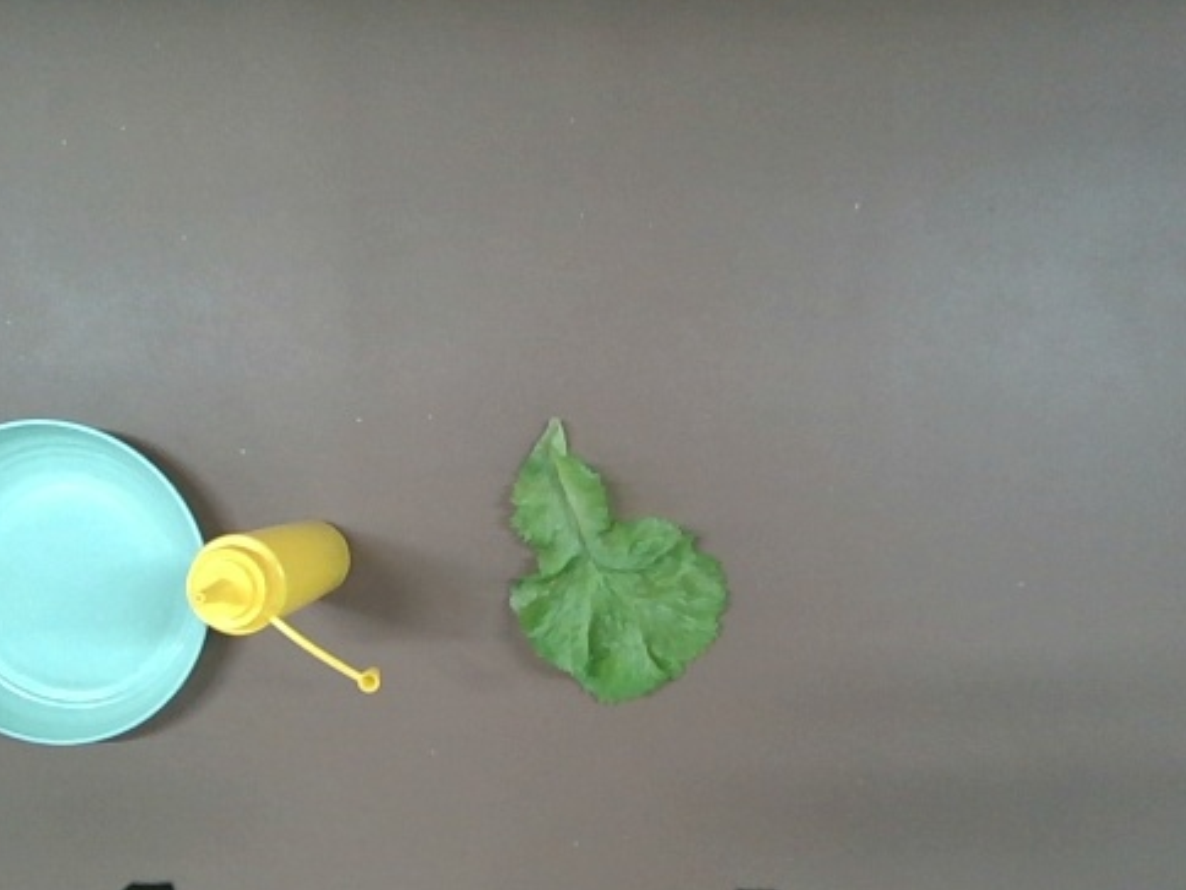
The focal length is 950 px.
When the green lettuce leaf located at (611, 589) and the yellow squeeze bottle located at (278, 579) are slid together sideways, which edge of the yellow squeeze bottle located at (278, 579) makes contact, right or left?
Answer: Right.
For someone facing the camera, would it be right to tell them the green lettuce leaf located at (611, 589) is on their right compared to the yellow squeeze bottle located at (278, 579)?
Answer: No.
